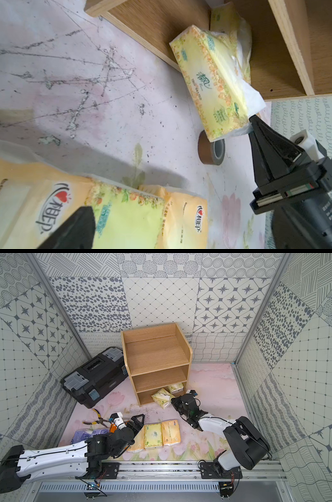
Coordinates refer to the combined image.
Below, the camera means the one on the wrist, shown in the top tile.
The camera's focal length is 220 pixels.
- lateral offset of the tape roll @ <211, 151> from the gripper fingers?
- Roughly 4.8cm to the right.
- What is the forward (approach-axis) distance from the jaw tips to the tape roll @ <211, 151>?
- Something like 22.0cm.
